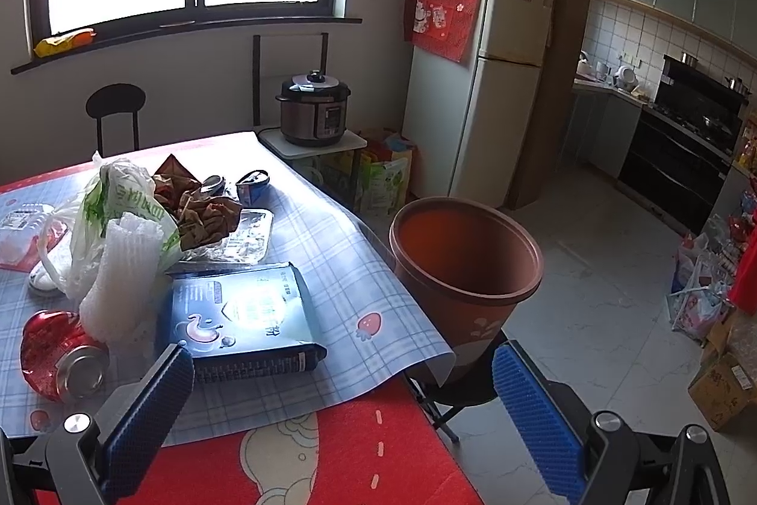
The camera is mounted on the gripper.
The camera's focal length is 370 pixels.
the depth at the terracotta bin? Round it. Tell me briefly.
Estimated at 0.71 m.

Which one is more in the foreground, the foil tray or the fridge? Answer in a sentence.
The foil tray is closer.

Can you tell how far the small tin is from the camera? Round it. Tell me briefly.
0.53 m from the camera.

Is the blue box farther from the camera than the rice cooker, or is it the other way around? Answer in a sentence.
The rice cooker is more distant.

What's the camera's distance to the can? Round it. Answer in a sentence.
The camera is 0.25 m from the can.

